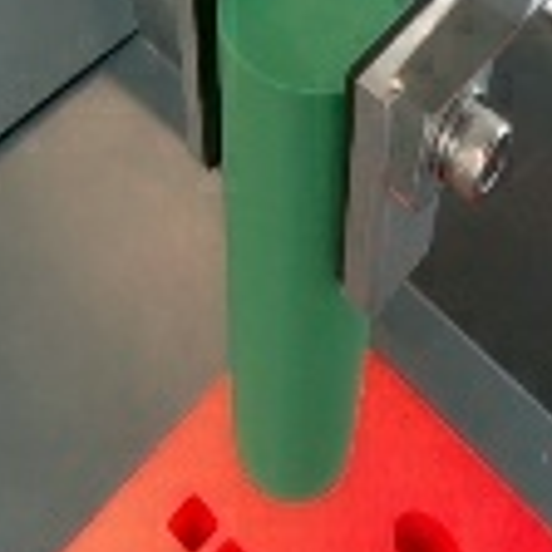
how far away is the peg at (303,263) from the camera in this shot
[mm]
138mm.
Tell me whether the point at (416,337) is closer to the camera than the point at (510,539).
No.
Give me the range from the camera to the point at (130,41). [mm]
598mm.
I want the one farther from the camera, the point at (401,372) or the point at (36,145).
The point at (36,145).
If I'm looking through this camera, how far away is the point at (317,61) in mm?
121mm.
